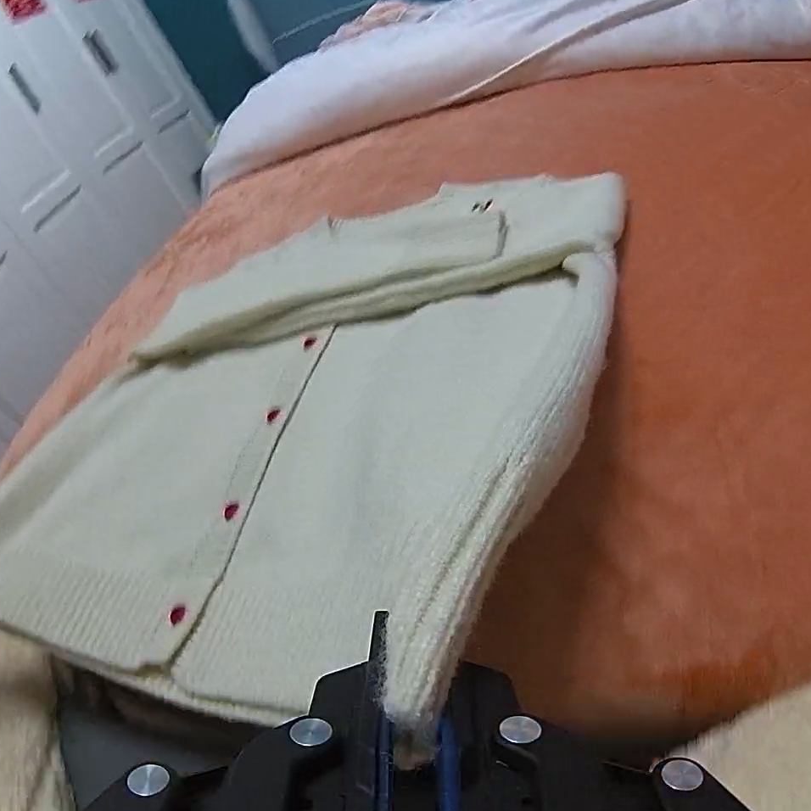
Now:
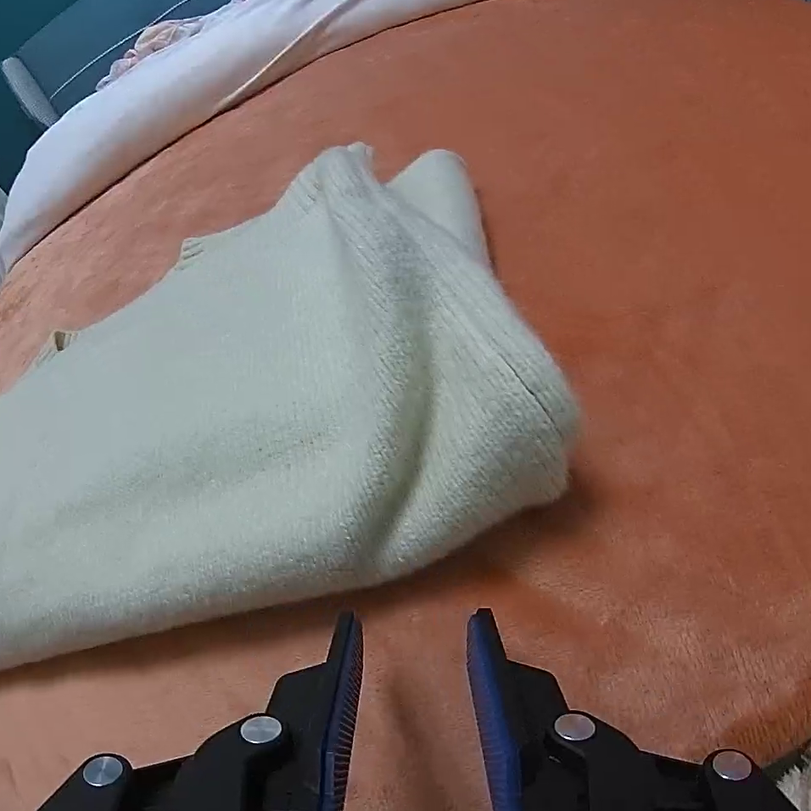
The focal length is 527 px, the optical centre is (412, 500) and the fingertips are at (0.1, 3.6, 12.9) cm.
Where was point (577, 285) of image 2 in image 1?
[685, 370]
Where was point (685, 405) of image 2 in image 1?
[725, 470]
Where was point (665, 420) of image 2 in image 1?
[708, 476]
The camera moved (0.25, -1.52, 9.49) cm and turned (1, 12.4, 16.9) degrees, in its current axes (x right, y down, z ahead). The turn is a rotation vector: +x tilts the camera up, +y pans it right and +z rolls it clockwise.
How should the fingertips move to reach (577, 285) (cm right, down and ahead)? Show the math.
In image 1: (685, 370)
Lens distortion: too large to triangulate
Estimated depth ≈ 18.3 cm
Right of the camera ≈ 6.3 cm
Down from the camera ≈ -8.2 cm
Offset = (right, down, depth) − fingertips = (6.3, -8.2, 18.3) − (0.1, 3.6, 12.9) = (6.2, -11.8, 5.4) cm
Between the fingers? no
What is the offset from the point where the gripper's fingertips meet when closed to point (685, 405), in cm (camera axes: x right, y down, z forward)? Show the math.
In image 1: (725, 470)
Lens distortion: too large to triangulate
Estimated depth ≈ 14.4 cm
Right of the camera ≈ 8.4 cm
Down from the camera ≈ -2.9 cm
Offset = (right, down, depth) − fingertips = (8.4, -2.9, 14.4) − (0.1, 3.6, 12.9) = (8.3, -6.5, 1.5) cm
Between the fingers? no
